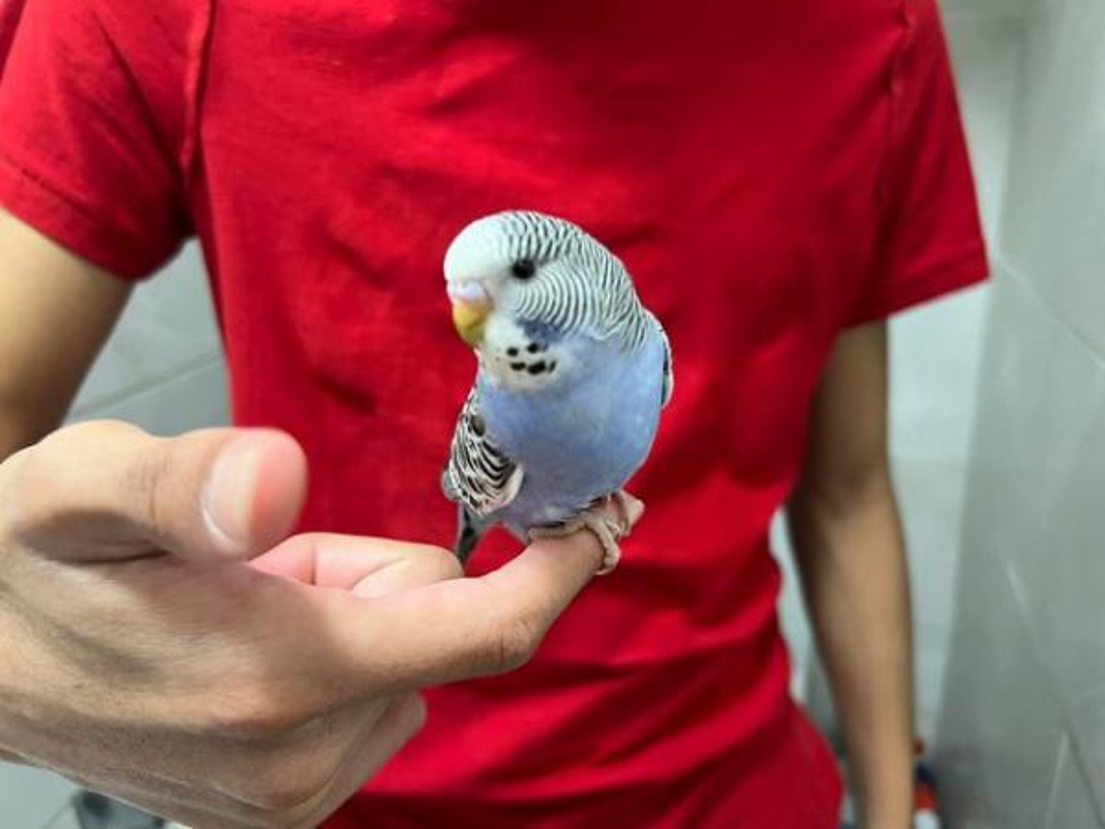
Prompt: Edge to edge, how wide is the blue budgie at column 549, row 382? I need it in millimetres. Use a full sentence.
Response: The blue budgie at column 549, row 382 is approximately 55 millimetres in width.

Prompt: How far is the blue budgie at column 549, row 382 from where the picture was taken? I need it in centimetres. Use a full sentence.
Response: Along the camera's viewing axis, the blue budgie at column 549, row 382 is 38.6 centimetres out.

